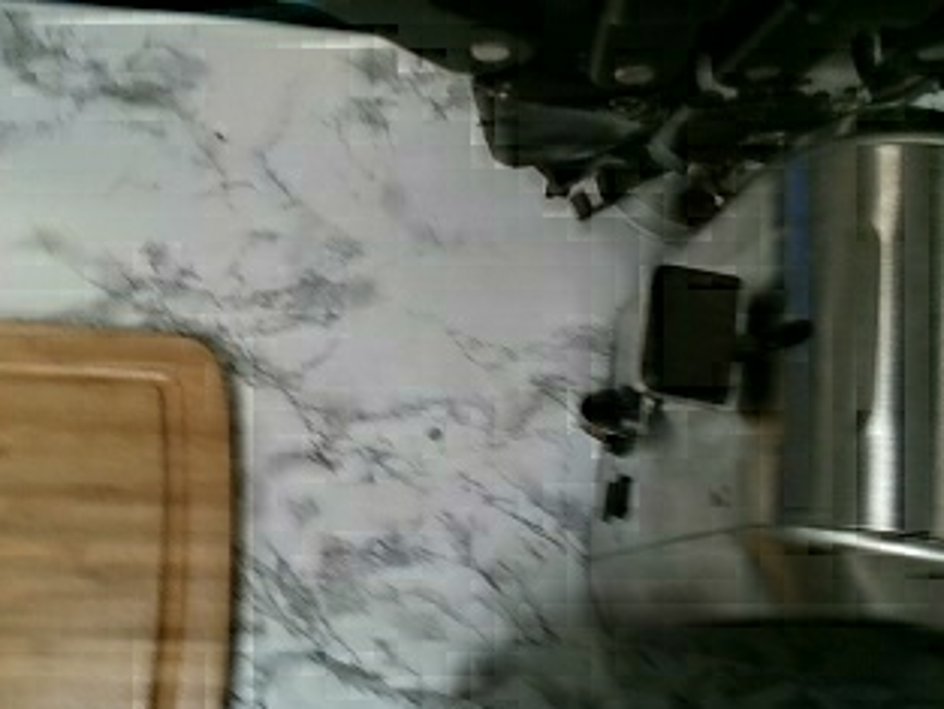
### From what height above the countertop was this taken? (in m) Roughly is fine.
0.40

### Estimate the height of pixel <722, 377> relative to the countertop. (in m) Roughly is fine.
0.15

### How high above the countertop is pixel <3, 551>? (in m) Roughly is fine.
0.02

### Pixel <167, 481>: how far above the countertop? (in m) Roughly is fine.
0.02

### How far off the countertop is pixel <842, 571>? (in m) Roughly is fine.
0.17

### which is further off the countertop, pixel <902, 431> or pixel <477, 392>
pixel <902, 431>

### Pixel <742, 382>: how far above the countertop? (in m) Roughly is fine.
0.15

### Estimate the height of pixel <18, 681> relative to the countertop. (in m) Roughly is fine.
0.02

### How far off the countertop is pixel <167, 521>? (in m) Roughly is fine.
0.02

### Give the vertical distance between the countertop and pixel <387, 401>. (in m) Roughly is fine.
0.00

